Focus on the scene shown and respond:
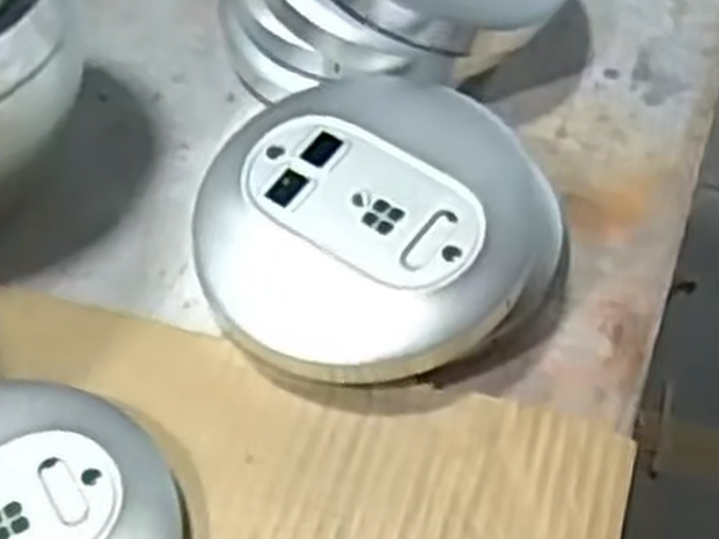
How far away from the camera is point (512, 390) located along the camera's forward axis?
1.480 feet

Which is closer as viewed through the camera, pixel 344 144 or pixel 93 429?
pixel 93 429

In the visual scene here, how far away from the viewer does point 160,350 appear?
1.523 feet

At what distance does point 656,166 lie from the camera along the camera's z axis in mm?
523

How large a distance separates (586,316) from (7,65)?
0.259m

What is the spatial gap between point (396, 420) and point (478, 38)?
0.176 metres

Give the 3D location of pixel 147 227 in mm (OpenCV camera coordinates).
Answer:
(-93, -18, 507)

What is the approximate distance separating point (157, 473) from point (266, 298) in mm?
77

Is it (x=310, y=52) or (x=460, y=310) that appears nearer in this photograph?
(x=460, y=310)

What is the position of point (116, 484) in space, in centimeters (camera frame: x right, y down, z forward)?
(-8.6, 7.6, 40.3)

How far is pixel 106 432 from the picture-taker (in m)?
0.420

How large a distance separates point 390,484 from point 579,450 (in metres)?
0.072

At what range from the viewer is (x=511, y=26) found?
51.0cm

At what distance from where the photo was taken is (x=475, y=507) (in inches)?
16.29

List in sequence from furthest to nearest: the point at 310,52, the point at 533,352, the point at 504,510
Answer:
the point at 310,52, the point at 533,352, the point at 504,510

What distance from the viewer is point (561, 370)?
453 mm

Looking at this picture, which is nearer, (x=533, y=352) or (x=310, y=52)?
(x=533, y=352)

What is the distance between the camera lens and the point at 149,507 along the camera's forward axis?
402 millimetres

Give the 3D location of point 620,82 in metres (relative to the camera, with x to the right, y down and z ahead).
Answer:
(0.127, -0.091, 0.559)

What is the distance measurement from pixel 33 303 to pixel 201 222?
8.2 cm

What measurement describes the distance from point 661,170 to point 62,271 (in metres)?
0.270

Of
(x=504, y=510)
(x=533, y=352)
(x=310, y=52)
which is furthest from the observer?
(x=310, y=52)

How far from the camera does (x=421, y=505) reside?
0.417 metres
